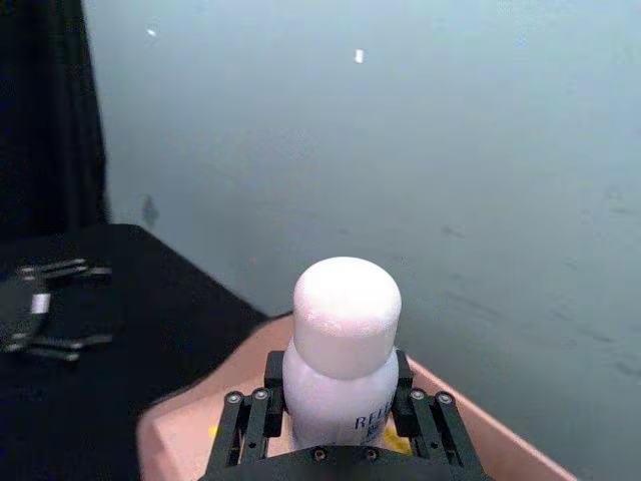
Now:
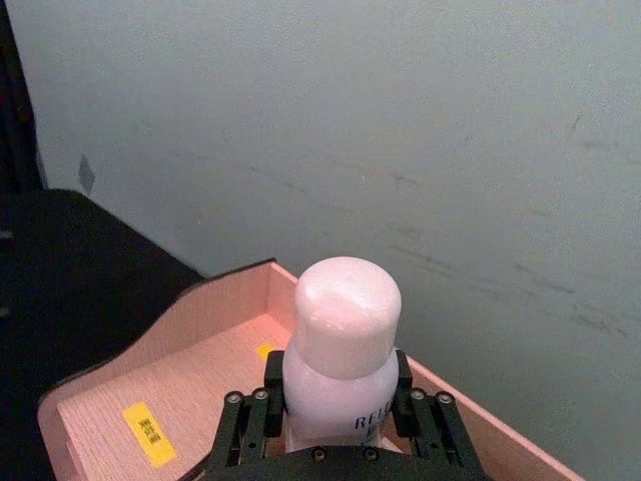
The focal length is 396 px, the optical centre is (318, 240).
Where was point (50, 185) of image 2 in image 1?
[116, 220]
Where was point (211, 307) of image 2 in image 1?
[278, 341]
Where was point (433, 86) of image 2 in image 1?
[480, 155]
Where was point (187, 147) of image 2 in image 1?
[249, 193]
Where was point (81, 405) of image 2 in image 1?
[172, 422]
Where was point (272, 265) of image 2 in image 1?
hidden
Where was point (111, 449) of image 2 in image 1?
[201, 462]
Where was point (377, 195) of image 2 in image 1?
[426, 246]
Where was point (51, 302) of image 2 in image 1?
[124, 328]
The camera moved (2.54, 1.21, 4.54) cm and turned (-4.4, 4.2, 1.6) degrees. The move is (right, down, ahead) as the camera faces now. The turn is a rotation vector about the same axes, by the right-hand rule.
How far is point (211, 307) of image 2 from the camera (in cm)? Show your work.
In image 1: (278, 341)
Lens distortion: small
Without the rotation = (278, 341) rotated by (4.4, -4.2, -1.6) degrees = (252, 311)
Disparity in x = 252 - 211 = 41 px
Pixels from centre = 252 - 318 = -66 px
Depth = (focal length * move right - pixels from centre * move ahead) / disparity = (396 * 2.54 - (-66) * 4.54) / 41 = (1005.84 - (-299.64)) / 41 = 1305.48 / 41 = 31.8 cm
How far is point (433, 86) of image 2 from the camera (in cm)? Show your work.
In image 1: (480, 155)
Lens distortion: small
Without the rotation = (480, 155) rotated by (4.4, -4.2, -1.6) degrees = (447, 121)
Disparity in y = 121 - 86 = 35 px
Pixels from centre = 121 - 240 = -119 px
Depth = (focal length * move down - pixels from centre * move ahead) / disparity = (396 * 1.21 - (-119) * 4.54) / 35 = (479.16 - (-540.26)) / 35 = 1019.42 / 35 = 29.1 cm
